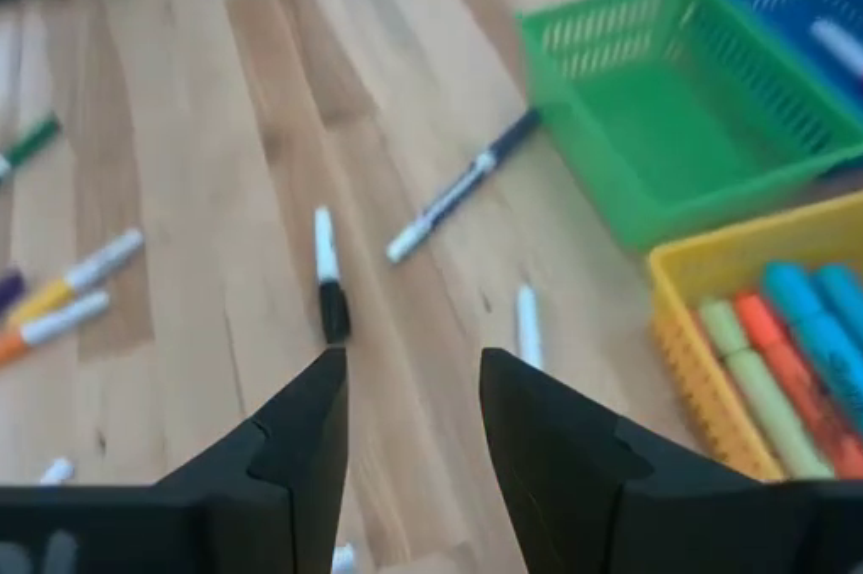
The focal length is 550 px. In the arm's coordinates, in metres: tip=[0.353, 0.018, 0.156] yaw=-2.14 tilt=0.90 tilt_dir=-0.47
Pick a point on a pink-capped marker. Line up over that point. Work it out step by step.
Pink-capped marker: at (858, 58)
Going straight down, the gripper lands at: (429, 495)
Gap right in the image: about 0.269 m
Gap up in the image: about 0.237 m
Image right, in the arm's axes = (cos(yaw), sin(yaw)) = (cos(-2.14), sin(-2.14)) = (-0.539, -0.842)
Image up, in the arm's axes = (-sin(yaw), cos(yaw)) = (0.842, -0.539)
Move = gap right * image right + gap up * image up = 0.269 * (-0.539, -0.842) + 0.237 * (0.842, -0.539) = (0.055, -0.354) m
Target = tip + move = (0.353, 0.018) + (0.055, -0.354) = (0.408, -0.336) m
Distance to move = sqrt(0.055^2 + (-0.354)^2) = 0.358 m
Already lined up (within 0.02 m)? 0.358 >= 0.02, so no
